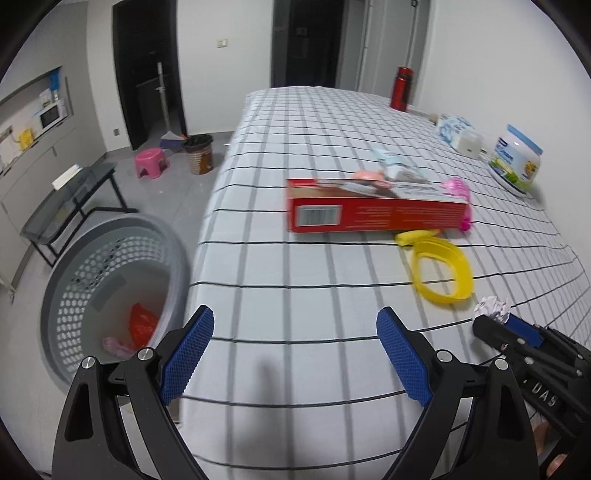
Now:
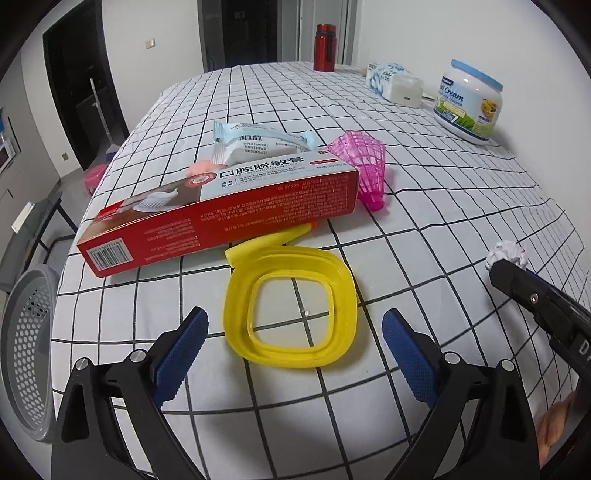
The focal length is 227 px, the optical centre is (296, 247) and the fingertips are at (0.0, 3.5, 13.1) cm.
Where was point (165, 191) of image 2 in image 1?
[359, 183]
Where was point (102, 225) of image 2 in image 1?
[313, 191]
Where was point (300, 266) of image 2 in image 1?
[438, 252]
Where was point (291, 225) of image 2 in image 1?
[431, 227]
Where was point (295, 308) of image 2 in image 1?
[438, 274]
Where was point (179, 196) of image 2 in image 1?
[380, 190]
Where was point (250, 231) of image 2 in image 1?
[413, 225]
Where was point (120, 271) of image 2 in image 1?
[318, 231]
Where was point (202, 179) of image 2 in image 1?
[384, 184]
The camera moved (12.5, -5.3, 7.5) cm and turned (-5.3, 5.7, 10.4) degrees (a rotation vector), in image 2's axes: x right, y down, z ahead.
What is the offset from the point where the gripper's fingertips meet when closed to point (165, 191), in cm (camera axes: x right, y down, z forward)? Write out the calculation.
Match in image 1: (359, 183)
Lens distortion: too large to triangulate
Estimated depth ≈ 14.0 cm
Right of the camera ≈ -9.4 cm
Down from the camera ≈ -4.0 cm
Offset = (right, down, depth) - fingertips = (-9.4, -4.0, 14.0) - (0.0, 3.5, 13.1) = (-9.4, -7.5, 0.9) cm
Between the fingers? no
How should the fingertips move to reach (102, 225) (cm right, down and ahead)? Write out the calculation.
Match in image 1: (313, 191)
Lens distortion: too large to triangulate
Estimated depth ≈ 11.8 cm
Right of the camera ≈ -13.9 cm
Down from the camera ≈ -1.6 cm
Offset = (right, down, depth) - fingertips = (-13.9, -1.6, 11.8) - (0.0, 3.5, 13.1) = (-13.9, -5.1, -1.3) cm
Between the fingers? no
